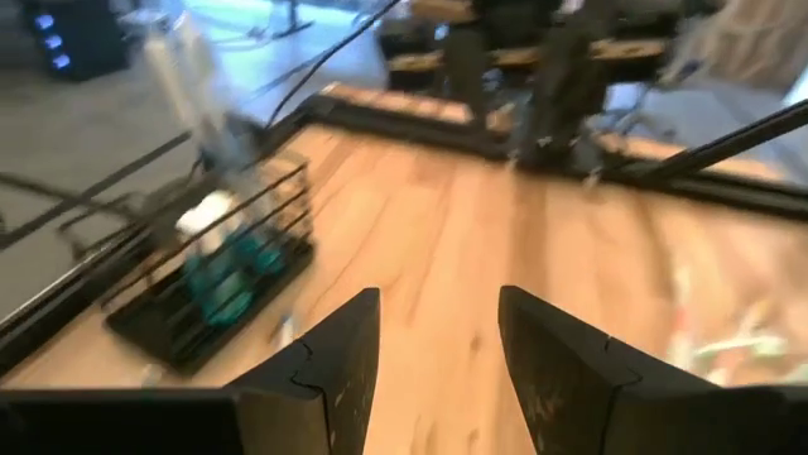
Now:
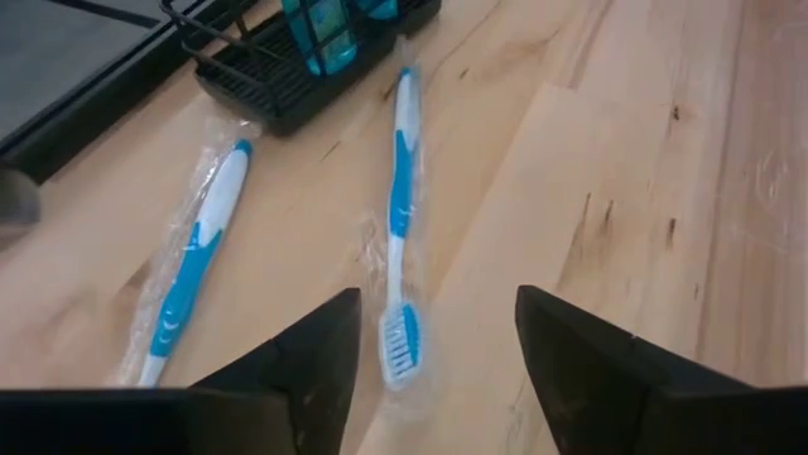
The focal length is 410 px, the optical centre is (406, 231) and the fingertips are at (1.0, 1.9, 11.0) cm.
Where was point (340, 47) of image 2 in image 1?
[237, 301]
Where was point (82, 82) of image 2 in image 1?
out of view
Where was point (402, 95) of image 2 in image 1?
[285, 333]
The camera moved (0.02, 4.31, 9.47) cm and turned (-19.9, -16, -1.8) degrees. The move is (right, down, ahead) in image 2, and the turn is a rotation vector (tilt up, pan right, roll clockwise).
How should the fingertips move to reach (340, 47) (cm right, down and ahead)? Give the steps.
Same point in image 1: (237, 301)
Lens distortion: small
With the camera's turn undone = (237, 301) rotated by (19.9, 16, 1.8) degrees = (361, 153)
Shift in y = 153 - 47 = 106 px
Pixels from centre = 153 - 231 = -78 px
Depth = (focal length · move down - pixels from centre · move ahead) / shift = (410 · 4.31 - (-78) · 9.47) / 106 = (1767.1 - (-738.66)) / 106 = 2505.76 / 106 = 23.6 cm
Right of the camera = (x - centre x) · depth / focal length = (340 - 406) · 23.6 / 410 = -3.8 cm
Down from the camera = (y - centre y) · depth / focal length = (47 - 231) · 23.6 / 410 = -10.6 cm
From the fingertips = (right, down, depth) - fingertips = (-3.8, -10.6, 23.6) - (1.0, 1.9, 11.0) = (-4.8, -12.5, 12.6) cm
Between the fingers? no
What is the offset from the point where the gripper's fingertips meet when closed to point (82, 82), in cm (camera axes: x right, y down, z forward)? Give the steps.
Same point in image 1: out of view, so can't triangulate
Depth ≈ 24.3 cm
Right of the camera ≈ -19.5 cm
Down from the camera ≈ -8.9 cm
From the fingertips = (right, down, depth) - fingertips = (-19.5, -8.9, 24.3) - (1.0, 1.9, 11.0) = (-20.5, -10.8, 13.3) cm
Between the fingers? no
